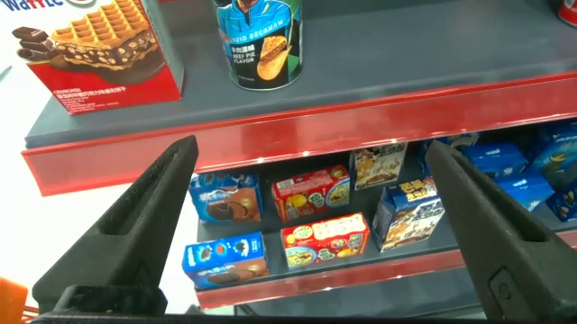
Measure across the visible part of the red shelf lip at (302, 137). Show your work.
Real span ≈ 3.8 cm
Opposite edges: (299, 111), (305, 155)
Span in the image = √((305 − 299)² + (155 − 111)²) = 44 px
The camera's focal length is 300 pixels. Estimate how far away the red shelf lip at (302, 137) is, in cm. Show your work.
Distance = focal length × real span ÷ span in the image = 300 × 3.8 ÷ 44 = 25.9 cm
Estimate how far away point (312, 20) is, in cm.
31.9
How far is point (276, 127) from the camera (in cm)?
23.7
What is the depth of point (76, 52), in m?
0.205
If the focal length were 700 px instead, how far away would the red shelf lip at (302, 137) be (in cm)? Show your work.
Distance = focal length × real span ÷ span in the image = 700 × 3.8 ÷ 44 = 60.5 cm
